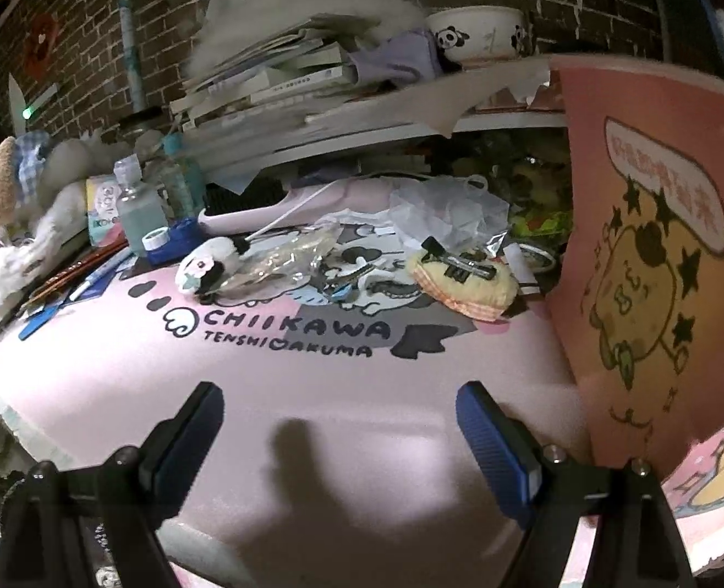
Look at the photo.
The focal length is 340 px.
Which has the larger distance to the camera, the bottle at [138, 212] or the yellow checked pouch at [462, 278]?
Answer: the bottle
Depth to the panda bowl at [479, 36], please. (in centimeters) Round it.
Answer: 25 cm
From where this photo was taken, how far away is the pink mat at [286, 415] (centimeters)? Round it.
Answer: 14 cm
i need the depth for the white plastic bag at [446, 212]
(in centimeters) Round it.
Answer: 26 cm
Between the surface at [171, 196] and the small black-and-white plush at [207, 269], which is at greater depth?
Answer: the surface at [171, 196]
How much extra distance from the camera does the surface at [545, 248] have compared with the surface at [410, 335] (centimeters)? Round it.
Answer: 5 cm
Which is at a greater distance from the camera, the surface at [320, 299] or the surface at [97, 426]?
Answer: the surface at [320, 299]
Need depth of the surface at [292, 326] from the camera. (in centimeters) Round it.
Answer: 19 cm
